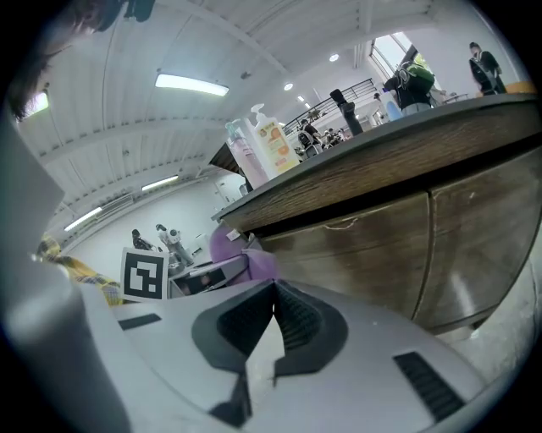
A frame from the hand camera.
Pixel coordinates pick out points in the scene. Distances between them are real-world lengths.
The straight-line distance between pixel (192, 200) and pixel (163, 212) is 3.7 feet.
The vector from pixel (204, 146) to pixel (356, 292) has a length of 15.4 feet.
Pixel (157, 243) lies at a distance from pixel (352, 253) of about 16.8 feet.
